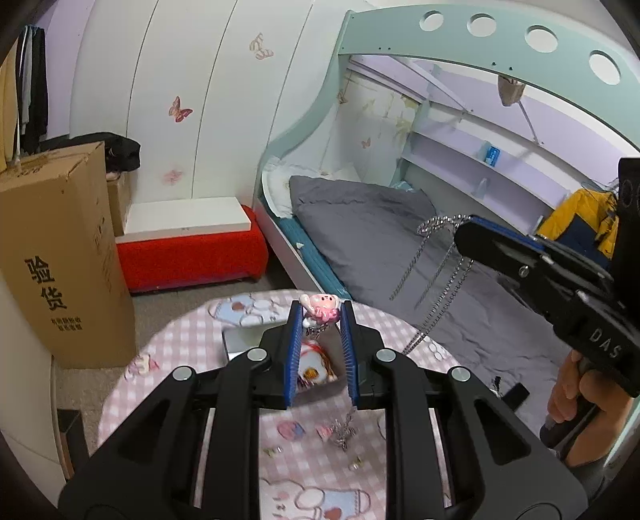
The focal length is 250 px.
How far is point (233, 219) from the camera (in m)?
1.149
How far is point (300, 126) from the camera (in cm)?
128.3
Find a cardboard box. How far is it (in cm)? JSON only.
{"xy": [119, 188], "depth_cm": 71.9}
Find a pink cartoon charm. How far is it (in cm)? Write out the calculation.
Pixel: (323, 307)
Endpoints: (319, 294), (320, 326)
Size in pixels = √((320 − 319)² + (326 − 294)²) = 32 px
True size ≈ 1.6 cm
Depth = focal length × true size ÷ size in pixels = 250 × 1.6 ÷ 32 = 12.5 cm
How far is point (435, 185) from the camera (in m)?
1.699
